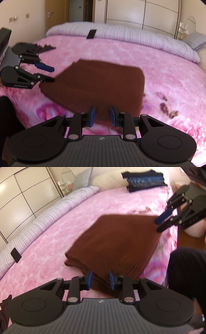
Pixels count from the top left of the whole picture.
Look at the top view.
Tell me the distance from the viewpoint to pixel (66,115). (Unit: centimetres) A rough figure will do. 20
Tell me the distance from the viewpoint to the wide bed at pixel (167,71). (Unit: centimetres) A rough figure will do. 45
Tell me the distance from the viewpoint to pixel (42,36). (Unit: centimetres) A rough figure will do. 176
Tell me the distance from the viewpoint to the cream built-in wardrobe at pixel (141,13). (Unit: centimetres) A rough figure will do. 164
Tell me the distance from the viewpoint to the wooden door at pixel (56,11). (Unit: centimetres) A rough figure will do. 167
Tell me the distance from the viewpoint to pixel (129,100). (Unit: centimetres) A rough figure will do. 20
